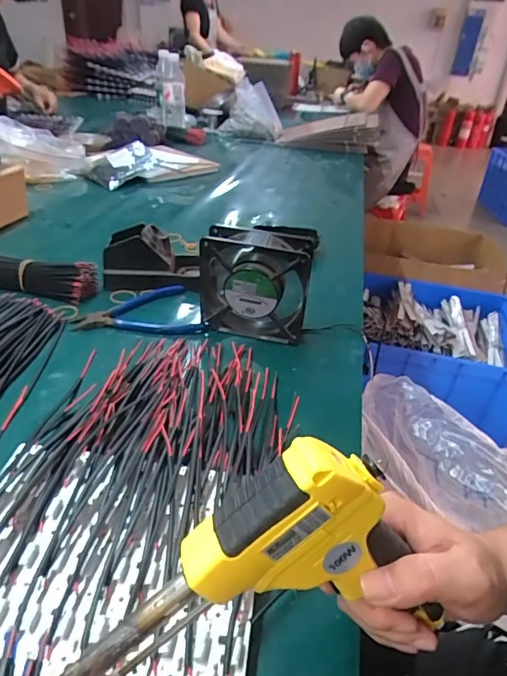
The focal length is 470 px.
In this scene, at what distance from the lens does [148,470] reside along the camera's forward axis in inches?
13.99

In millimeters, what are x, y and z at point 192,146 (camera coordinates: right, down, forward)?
(-190, -601, 1467)

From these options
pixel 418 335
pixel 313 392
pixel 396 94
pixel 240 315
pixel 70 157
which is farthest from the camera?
pixel 396 94

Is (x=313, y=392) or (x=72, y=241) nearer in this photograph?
(x=313, y=392)

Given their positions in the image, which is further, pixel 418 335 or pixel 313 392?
pixel 418 335

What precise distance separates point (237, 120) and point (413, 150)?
1.111 m

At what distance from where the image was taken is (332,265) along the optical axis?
0.735 m

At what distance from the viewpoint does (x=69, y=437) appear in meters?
0.373

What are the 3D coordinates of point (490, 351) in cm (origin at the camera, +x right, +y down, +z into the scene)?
(82.3, 4.6, 162.6)

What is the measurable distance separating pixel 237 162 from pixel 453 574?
125.3 centimetres

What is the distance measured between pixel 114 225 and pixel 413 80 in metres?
1.756

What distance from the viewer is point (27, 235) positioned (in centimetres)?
81.0

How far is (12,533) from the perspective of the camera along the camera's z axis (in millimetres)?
308

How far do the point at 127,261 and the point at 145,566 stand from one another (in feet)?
1.374

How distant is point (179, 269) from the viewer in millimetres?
694

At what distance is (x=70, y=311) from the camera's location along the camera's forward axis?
579 mm

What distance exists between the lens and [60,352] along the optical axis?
1.685 feet

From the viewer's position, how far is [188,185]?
1.123m

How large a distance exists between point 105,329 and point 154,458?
0.238 meters

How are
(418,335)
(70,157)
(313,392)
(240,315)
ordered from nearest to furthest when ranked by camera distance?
(313,392), (240,315), (70,157), (418,335)

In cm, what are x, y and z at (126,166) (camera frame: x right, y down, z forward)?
(-28.5, -38.4, 105.2)

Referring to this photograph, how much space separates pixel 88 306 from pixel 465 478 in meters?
0.615

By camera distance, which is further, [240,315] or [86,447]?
[240,315]
